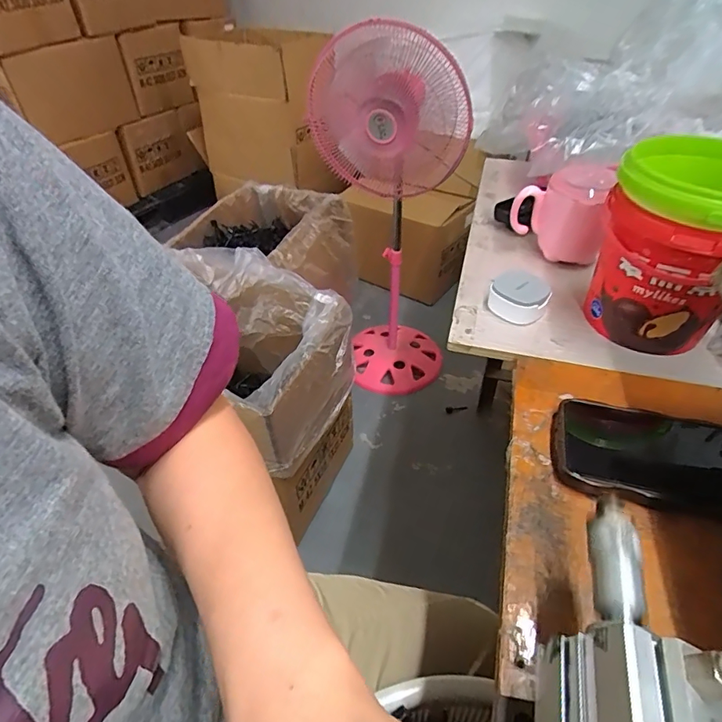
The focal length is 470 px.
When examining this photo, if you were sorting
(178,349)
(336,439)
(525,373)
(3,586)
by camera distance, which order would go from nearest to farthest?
1. (3,586)
2. (178,349)
3. (525,373)
4. (336,439)

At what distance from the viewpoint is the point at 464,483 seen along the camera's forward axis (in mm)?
1132

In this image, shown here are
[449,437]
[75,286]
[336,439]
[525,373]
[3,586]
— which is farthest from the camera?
[449,437]

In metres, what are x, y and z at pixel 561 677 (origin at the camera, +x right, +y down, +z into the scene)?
(0.084, 0.133, 0.198)

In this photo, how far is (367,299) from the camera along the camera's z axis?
1.702 meters

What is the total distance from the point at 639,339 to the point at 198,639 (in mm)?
430

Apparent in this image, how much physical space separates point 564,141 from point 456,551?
844 mm

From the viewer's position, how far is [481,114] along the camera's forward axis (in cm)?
142.7

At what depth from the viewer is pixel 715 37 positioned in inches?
21.78

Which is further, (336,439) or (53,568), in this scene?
(336,439)

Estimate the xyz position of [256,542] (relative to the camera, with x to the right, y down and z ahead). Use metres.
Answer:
(-0.050, 0.086, 0.225)

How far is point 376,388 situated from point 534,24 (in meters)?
1.199

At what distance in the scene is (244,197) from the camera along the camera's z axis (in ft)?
4.515

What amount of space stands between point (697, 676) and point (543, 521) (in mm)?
146

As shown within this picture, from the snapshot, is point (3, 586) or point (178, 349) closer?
point (3, 586)

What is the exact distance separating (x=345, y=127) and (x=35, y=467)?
3.455 feet

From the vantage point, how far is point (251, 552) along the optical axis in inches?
8.63

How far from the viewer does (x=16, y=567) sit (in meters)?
0.139

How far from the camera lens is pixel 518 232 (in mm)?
574

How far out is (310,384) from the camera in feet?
2.658

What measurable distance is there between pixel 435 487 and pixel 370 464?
0.589 feet

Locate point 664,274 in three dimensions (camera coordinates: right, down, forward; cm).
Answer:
(24.5, -7.0, 38.1)

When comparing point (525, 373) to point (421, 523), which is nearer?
point (525, 373)
